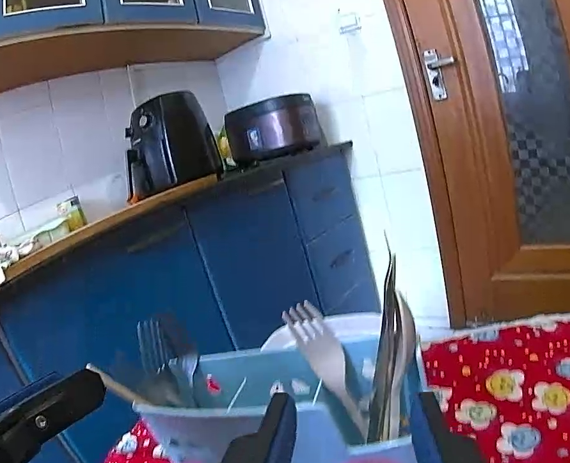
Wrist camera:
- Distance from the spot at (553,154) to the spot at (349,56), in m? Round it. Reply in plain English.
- Straight line: 0.79 m.
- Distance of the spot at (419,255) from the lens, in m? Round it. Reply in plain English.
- I'd estimate 1.43 m.
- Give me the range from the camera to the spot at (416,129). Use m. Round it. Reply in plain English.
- Looks like 1.29 m.
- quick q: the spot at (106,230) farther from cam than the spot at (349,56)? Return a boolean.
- False
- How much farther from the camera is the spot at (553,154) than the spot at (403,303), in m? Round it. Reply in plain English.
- Looks like 0.83 m.
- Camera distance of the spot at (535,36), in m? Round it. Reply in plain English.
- 0.95 m from the camera.
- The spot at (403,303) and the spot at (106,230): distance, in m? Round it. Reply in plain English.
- Just about 0.62 m.
